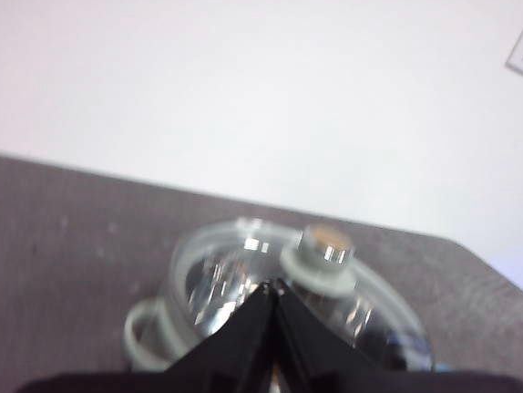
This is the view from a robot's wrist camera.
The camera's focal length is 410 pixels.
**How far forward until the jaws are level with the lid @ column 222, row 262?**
0.232 metres.

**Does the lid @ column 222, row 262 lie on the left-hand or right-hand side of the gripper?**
Left.

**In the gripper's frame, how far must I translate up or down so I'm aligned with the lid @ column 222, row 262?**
Down: 0.112 metres.

